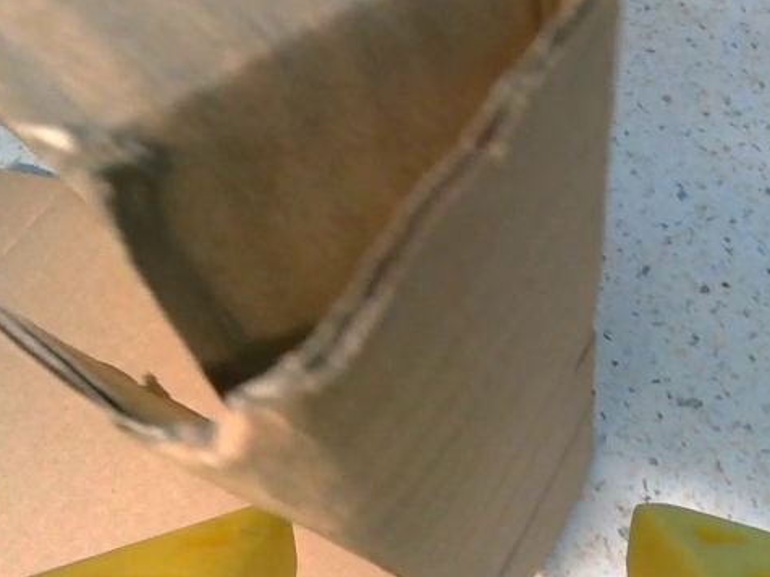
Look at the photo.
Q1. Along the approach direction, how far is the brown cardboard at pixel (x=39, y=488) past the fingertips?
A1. roughly 12.1 cm

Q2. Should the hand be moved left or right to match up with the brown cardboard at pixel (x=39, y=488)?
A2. left

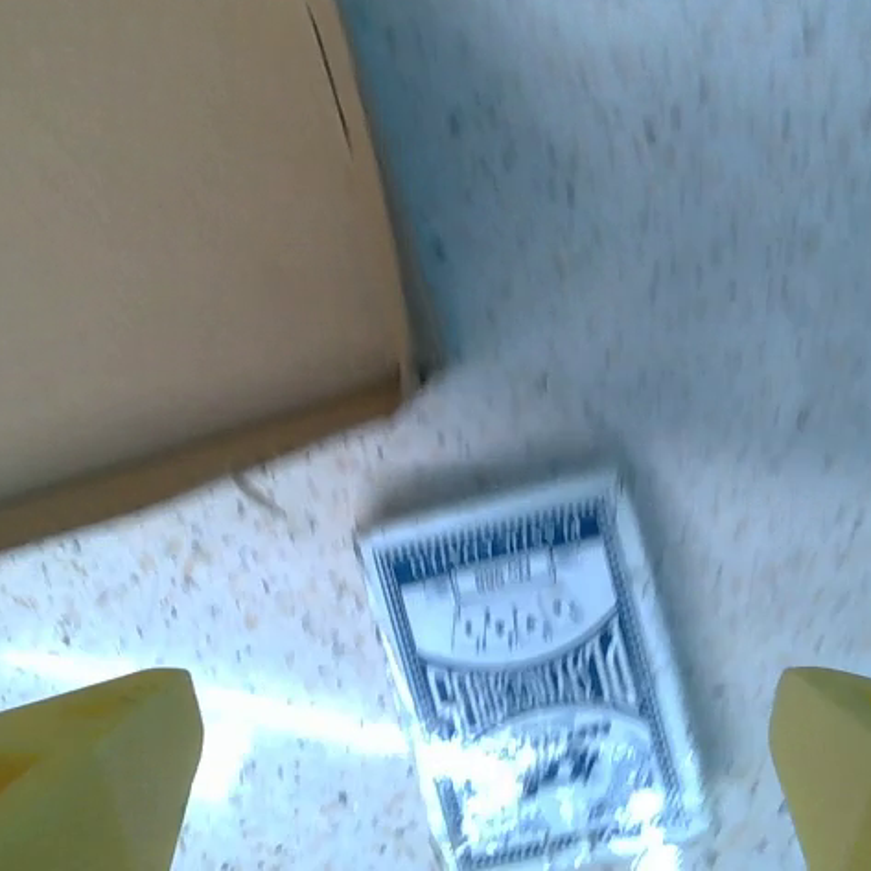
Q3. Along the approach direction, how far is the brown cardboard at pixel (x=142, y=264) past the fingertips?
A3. roughly 11.5 cm

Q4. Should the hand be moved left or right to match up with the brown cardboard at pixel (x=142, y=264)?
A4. left

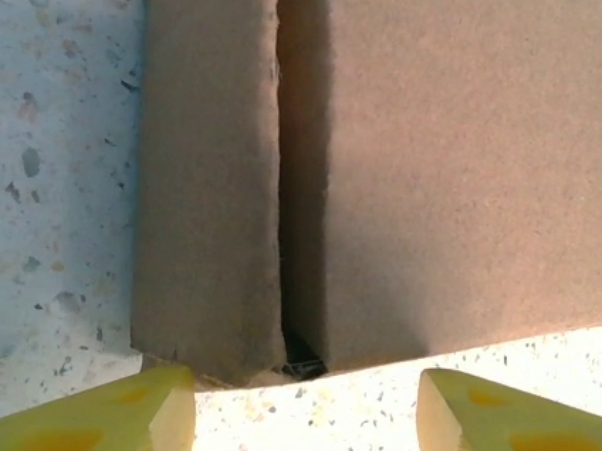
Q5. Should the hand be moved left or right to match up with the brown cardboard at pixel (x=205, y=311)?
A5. left

